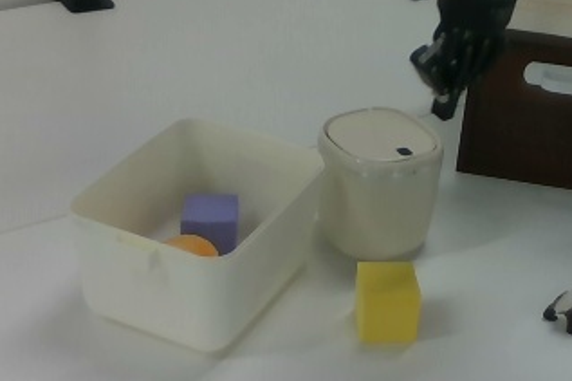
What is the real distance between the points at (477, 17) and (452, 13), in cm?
2.5
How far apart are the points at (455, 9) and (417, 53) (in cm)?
5.7
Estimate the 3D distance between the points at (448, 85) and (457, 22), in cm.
8.7
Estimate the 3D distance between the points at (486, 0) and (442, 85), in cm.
10.8
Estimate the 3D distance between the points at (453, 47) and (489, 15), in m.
0.053
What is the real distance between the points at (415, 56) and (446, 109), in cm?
9.2
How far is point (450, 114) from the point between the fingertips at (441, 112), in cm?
1.2
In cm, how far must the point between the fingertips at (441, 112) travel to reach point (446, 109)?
1.9
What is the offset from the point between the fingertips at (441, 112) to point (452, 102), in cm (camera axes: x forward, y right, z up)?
-2.4, 1.0, 0.9
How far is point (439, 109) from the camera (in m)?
1.128
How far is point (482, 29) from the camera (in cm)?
103.4
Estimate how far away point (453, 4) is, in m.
1.028
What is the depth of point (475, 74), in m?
1.123
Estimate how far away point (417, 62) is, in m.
1.057
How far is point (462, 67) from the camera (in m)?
1.083
